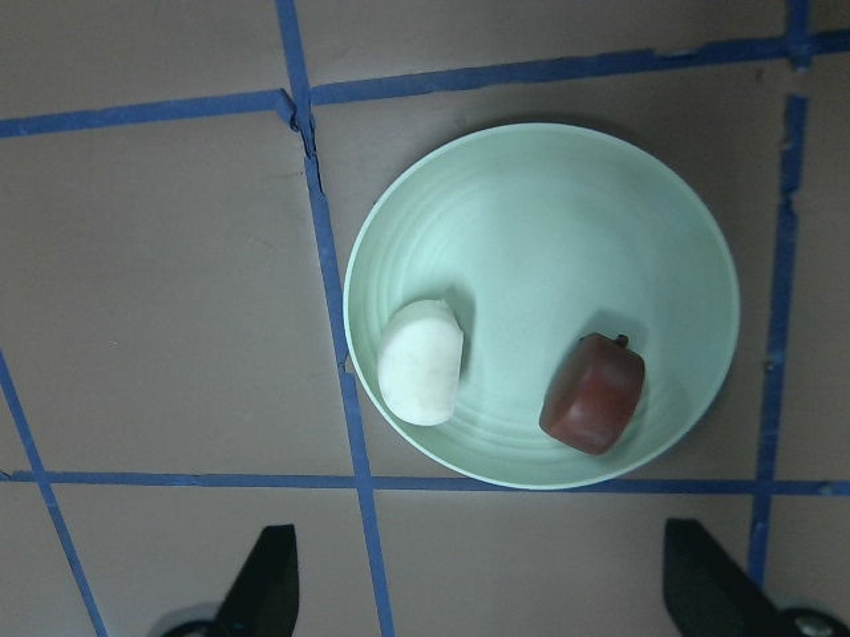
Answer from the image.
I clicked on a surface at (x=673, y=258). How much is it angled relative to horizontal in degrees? 25
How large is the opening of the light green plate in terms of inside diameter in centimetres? 19
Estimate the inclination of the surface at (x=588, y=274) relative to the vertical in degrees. 89
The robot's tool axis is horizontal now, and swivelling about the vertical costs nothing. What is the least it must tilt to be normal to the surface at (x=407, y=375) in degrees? 76
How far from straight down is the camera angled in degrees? 23
